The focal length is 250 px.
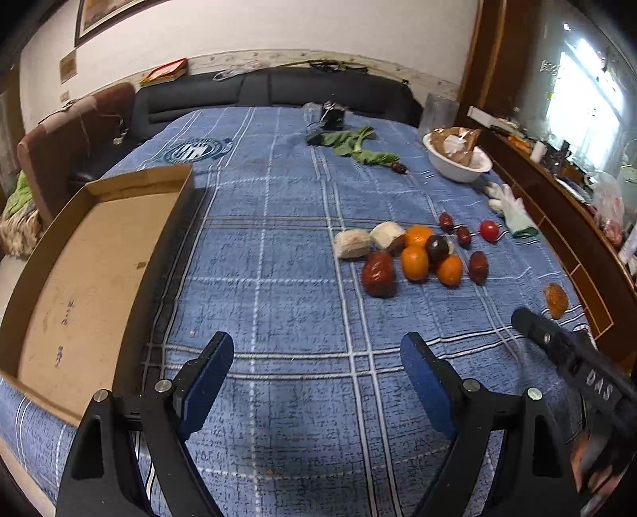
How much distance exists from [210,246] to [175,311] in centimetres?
7.8

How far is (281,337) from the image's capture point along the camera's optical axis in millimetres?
175

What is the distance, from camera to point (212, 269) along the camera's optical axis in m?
0.209

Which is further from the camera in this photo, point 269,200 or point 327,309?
point 269,200

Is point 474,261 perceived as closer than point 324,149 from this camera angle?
Yes

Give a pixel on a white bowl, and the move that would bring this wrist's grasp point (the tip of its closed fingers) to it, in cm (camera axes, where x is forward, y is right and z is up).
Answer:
[458, 169], offset (23.5, 25.6, 21.3)

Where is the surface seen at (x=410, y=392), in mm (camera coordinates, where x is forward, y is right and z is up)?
(153, 68, -91)

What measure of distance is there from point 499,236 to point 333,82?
1.231m

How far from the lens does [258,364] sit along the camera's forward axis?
0.518ft

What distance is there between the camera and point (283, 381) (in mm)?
152

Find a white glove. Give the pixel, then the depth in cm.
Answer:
(514, 206), 34.0 cm

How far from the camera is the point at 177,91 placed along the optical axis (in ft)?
3.266

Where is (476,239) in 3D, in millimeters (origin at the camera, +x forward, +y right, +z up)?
(281, 216, 38)

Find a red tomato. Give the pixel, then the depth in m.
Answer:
(489, 230), 0.280 m

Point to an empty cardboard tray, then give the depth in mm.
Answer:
(131, 179), 254 mm

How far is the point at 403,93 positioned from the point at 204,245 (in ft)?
4.579

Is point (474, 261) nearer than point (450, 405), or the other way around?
point (450, 405)

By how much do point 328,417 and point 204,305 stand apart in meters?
0.128

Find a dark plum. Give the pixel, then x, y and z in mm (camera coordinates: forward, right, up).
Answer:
(437, 247), at (213, 114, 19)

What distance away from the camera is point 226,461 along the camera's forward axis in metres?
0.108

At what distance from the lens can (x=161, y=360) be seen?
0.144 meters

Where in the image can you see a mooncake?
[556,296]

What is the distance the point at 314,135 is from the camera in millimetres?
412
